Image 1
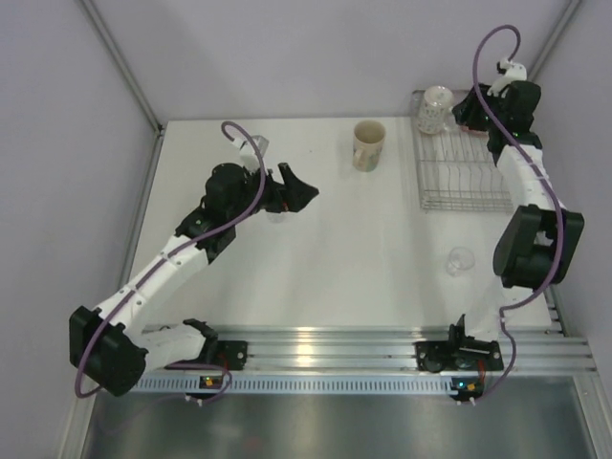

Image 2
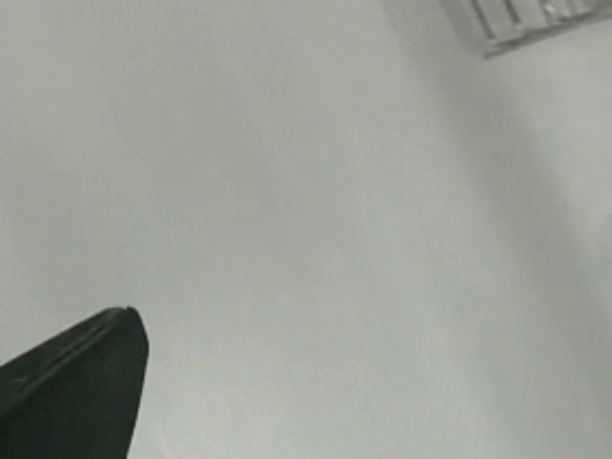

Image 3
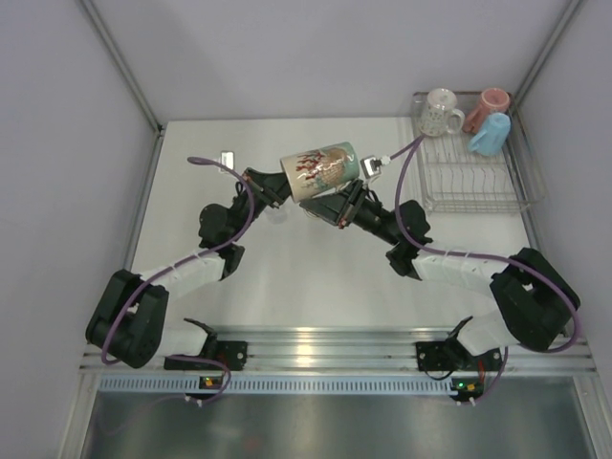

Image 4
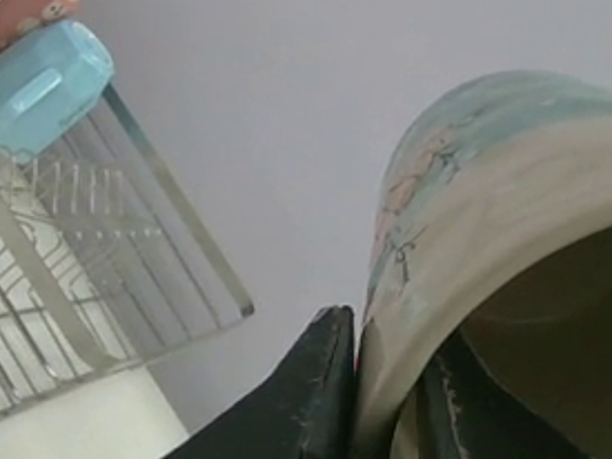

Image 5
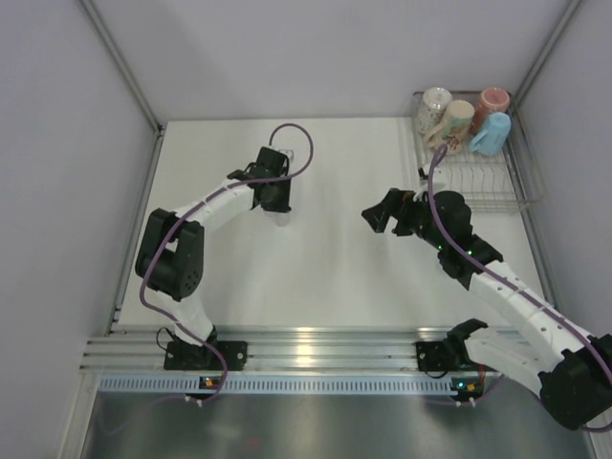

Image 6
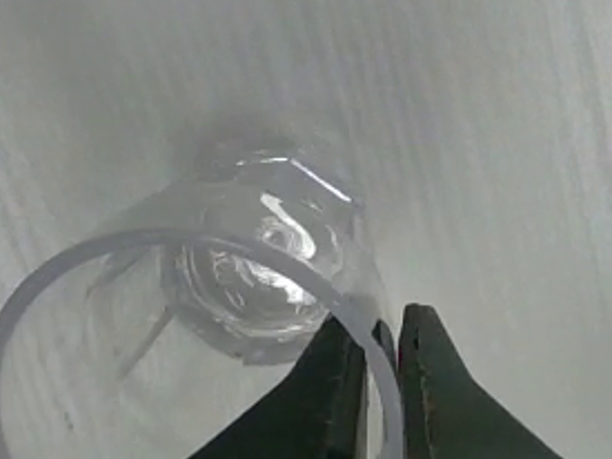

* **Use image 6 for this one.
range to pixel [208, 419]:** 215 millimeters
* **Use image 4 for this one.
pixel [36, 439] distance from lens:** 589 millimeters
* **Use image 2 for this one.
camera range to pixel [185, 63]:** 438 millimeters
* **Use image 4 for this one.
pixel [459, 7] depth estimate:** 795 millimeters
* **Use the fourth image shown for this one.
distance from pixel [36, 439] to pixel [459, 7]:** 512 millimeters
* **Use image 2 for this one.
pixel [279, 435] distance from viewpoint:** 405 millimeters
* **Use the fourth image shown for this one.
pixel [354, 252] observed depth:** 816 millimeters
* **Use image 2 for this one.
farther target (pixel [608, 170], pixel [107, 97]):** pixel [608, 170]
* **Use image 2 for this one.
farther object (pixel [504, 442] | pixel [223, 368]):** pixel [504, 442]
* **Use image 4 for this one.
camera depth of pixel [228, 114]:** 842 millimeters
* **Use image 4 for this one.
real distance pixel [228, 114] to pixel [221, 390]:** 264 millimeters
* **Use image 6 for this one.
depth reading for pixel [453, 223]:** 199 millimeters
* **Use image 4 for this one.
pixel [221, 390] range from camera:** 842 millimeters
